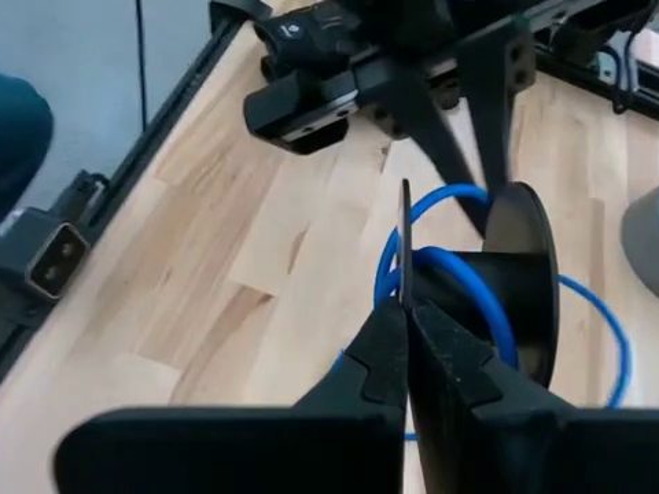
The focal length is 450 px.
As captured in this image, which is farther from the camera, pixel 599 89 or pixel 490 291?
pixel 599 89

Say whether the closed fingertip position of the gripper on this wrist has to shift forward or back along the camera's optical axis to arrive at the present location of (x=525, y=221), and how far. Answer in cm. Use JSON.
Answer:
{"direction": "forward", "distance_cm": 2.5}

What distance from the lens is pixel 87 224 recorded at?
1.141 ft

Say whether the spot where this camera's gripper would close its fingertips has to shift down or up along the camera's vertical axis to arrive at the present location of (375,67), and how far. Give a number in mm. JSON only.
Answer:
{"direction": "up", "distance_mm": 94}

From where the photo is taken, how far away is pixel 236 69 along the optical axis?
437mm

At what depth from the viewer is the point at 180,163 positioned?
38.3 cm

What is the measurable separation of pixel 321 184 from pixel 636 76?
410 mm

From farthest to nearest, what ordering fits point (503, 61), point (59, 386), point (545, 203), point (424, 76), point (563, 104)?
point (563, 104)
point (545, 203)
point (59, 386)
point (424, 76)
point (503, 61)

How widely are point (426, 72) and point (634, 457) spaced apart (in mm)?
182

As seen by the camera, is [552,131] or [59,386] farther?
[552,131]

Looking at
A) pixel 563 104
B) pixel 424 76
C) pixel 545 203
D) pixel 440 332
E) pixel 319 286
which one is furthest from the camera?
pixel 563 104

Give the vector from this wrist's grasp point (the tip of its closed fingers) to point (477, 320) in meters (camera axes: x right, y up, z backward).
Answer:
(0.023, -0.003, -0.015)

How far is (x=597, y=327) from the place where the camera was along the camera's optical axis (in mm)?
382

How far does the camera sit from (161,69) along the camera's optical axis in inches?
55.06

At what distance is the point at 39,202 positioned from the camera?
3.808ft

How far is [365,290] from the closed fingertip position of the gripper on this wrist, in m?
0.254

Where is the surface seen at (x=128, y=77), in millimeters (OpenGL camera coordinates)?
(-595, 505, -1364)

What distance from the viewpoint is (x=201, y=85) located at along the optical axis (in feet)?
1.388

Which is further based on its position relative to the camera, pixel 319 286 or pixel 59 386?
pixel 319 286

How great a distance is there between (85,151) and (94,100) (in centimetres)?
17.4

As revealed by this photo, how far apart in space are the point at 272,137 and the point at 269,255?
0.155 metres

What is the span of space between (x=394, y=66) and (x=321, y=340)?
8.46 inches

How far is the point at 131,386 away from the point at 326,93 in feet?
0.754

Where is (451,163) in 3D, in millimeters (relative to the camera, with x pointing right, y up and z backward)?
(52, 35, -186)

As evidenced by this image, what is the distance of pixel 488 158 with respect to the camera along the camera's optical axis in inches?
7.06

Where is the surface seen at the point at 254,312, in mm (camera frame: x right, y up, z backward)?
(-55, -49, -339)

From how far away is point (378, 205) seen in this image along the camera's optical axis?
399mm
